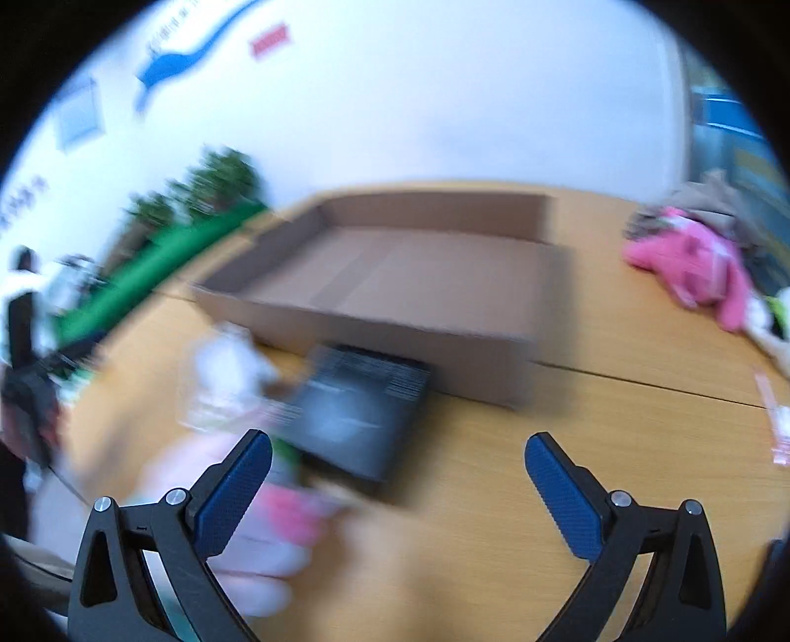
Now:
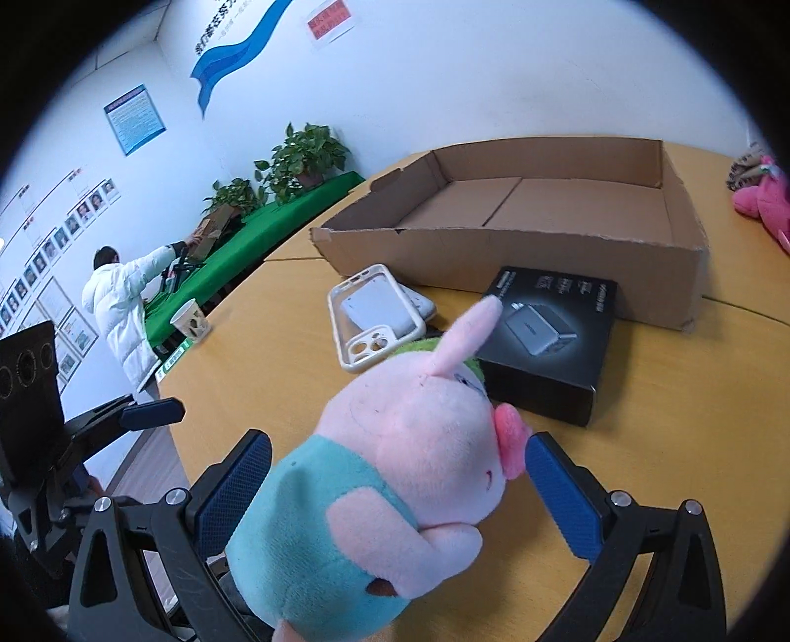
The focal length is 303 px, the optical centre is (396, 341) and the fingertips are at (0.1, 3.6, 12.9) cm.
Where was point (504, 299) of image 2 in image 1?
[327, 382]
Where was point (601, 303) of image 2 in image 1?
[417, 391]
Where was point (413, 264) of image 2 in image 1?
[268, 330]
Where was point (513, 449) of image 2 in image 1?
[295, 525]
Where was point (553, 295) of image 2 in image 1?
[373, 382]
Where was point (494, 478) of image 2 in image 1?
[276, 545]
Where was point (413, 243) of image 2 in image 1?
[266, 314]
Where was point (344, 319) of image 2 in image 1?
[197, 379]
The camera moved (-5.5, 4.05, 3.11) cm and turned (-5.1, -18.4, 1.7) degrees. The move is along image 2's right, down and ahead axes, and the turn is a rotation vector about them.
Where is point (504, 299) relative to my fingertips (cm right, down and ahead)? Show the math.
In image 1: (327, 382)
Lens distortion: too large to triangulate
Depth by eye: about 20.4 cm
Right of the camera: about 7.7 cm
Down from the camera: about -3.0 cm
From the fingertips = (right, down, depth) - fingertips = (7.7, -3.0, 20.4) - (0.1, 3.6, 12.9) = (7.6, -6.6, 7.5) cm
Between the fingers? no
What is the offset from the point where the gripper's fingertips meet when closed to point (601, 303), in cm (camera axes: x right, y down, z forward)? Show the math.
In image 1: (417, 391)
Lens distortion: too large to triangulate
Depth by eye: about 16.6 cm
Right of the camera: about 13.6 cm
Down from the camera: about -2.5 cm
From the fingertips = (right, down, depth) - fingertips = (13.6, -2.5, 16.6) - (0.1, 3.6, 12.9) = (13.5, -6.1, 3.7) cm
Between the fingers? no
